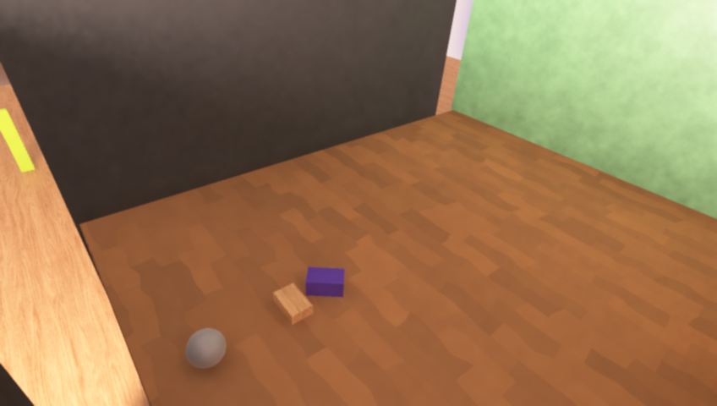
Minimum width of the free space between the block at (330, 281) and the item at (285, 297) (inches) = 0.4
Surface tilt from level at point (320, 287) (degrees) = 88
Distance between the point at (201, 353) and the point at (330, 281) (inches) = 8.5
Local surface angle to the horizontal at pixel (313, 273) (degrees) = 0
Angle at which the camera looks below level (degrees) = 35
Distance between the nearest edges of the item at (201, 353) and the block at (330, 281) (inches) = 5.8
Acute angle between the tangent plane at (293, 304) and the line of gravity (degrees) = 90
